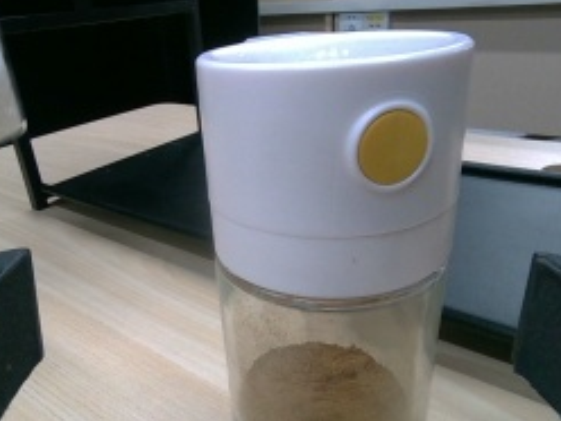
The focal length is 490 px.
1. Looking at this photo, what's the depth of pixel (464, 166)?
It's roughly 39.0 cm from the lens.
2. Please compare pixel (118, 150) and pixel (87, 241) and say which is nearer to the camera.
Pixel (87, 241) is closer to the camera.
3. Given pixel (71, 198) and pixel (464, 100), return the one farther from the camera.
That's pixel (71, 198).
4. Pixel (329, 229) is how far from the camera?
10.3 cm or so.
